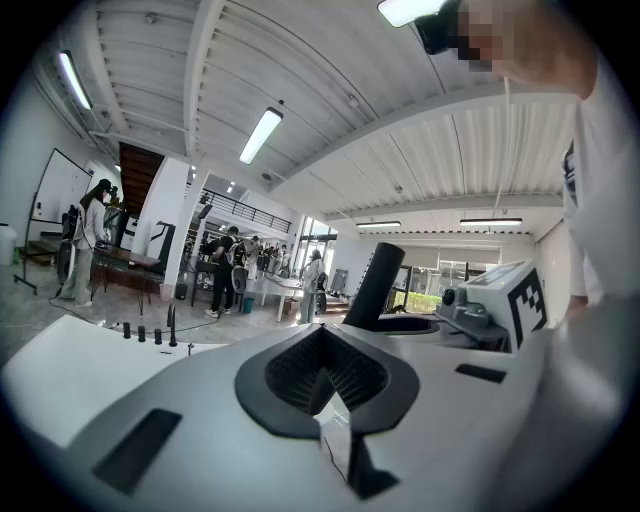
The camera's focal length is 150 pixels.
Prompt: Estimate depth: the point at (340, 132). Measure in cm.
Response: Depth: 152.3 cm.

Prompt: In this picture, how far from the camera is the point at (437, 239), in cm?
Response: 358.1 cm, roughly.

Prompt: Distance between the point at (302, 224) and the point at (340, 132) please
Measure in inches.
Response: I get 162.8 in.

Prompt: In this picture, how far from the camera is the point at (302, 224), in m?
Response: Close to 5.537 m.

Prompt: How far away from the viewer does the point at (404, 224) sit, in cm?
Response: The camera is 377.4 cm from the point at (404, 224).

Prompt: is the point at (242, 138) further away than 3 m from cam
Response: no

